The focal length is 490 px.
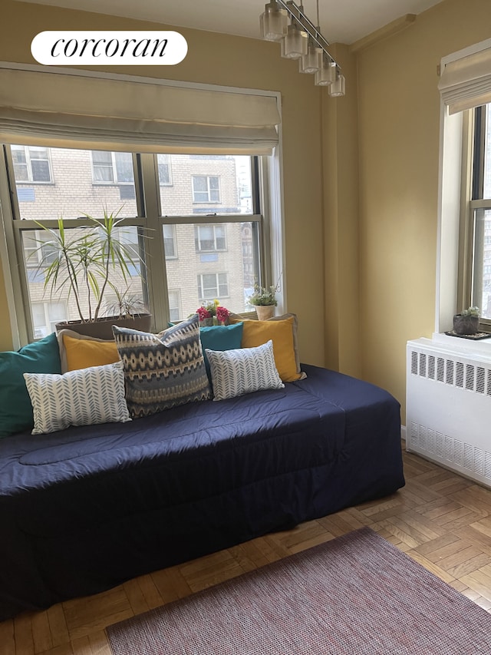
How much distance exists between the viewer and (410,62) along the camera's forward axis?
3018 millimetres

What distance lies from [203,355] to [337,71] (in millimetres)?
1653

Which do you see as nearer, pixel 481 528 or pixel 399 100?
pixel 481 528

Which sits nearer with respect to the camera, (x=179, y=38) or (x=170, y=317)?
(x=179, y=38)

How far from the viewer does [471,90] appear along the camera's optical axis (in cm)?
264

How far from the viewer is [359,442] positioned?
2580 millimetres

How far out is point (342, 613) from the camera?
1.87m

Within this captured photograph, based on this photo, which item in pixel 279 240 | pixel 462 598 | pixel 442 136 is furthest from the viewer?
pixel 279 240

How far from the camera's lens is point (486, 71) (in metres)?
2.55

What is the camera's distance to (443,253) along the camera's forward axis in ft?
9.77

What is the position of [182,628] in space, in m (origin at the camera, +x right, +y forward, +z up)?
(-0.24, 1.85, -1.13)

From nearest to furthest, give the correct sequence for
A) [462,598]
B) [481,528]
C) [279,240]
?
[462,598] < [481,528] < [279,240]

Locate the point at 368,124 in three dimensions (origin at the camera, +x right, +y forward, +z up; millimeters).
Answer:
(839, 3363, 1380)

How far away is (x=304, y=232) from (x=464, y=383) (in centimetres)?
150

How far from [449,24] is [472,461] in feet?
7.97

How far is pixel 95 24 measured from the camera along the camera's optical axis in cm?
275

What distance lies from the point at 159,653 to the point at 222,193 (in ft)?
8.61

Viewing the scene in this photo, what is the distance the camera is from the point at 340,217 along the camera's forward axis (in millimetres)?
3486

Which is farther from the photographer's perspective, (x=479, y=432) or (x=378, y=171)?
(x=378, y=171)

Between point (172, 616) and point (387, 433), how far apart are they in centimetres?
140

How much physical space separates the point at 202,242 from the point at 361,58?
5.40 feet

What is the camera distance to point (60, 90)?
8.89 ft

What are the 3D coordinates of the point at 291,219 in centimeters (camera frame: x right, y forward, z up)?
(33, 347, 76)
